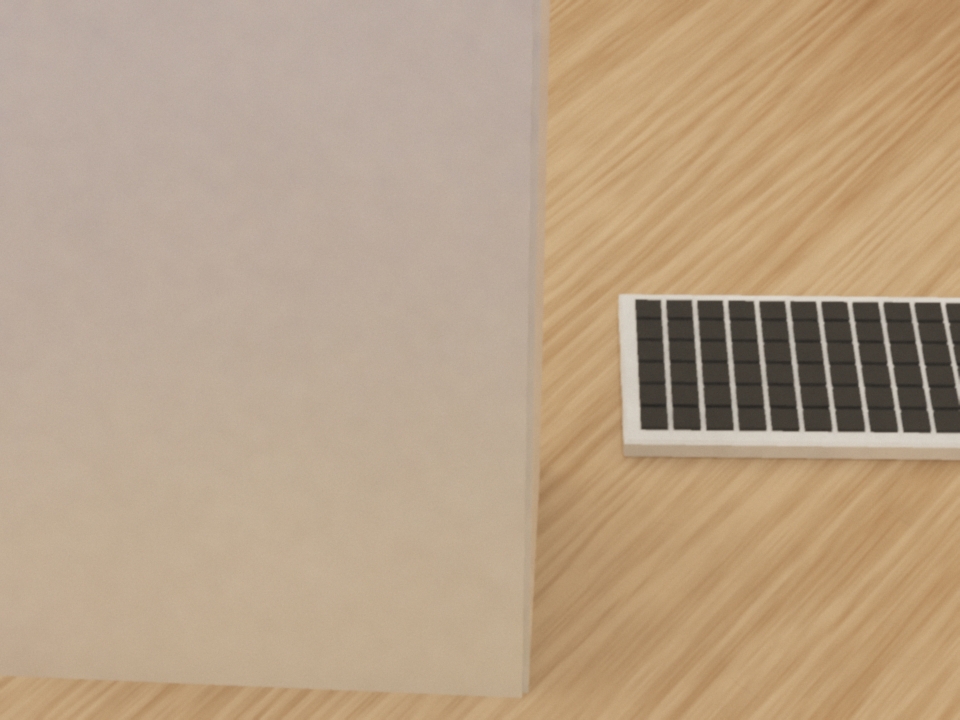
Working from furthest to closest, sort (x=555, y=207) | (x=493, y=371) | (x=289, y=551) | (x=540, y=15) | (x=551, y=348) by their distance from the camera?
(x=555, y=207), (x=551, y=348), (x=289, y=551), (x=493, y=371), (x=540, y=15)

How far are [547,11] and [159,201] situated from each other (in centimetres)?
20.4

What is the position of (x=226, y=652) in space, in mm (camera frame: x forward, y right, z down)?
(1243, -132, 153)

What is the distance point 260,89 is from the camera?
99.1cm

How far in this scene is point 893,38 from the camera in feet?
5.536

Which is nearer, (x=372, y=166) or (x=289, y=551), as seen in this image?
(x=372, y=166)

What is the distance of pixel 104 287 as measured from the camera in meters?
1.072

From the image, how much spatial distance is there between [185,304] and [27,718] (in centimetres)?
29.1

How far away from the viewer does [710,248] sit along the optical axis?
59.86 inches

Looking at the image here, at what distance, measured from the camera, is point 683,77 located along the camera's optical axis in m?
1.654

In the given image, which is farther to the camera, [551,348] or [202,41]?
[551,348]

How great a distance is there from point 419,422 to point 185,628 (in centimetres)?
20.0

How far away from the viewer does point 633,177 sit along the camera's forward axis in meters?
1.573

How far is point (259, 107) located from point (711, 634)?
442mm

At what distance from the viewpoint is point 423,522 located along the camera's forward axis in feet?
3.826

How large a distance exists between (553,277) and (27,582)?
17.00 inches

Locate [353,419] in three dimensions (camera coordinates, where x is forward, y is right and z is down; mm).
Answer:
(1120, -60, 28)

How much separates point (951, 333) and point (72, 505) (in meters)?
0.560

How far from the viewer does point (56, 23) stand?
974mm

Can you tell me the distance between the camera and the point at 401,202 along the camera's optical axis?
3.373 ft

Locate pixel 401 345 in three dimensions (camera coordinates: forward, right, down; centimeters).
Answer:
(108.6, -3.6, -0.7)

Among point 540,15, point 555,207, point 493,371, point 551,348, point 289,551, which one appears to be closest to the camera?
point 540,15

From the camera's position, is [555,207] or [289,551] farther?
[555,207]
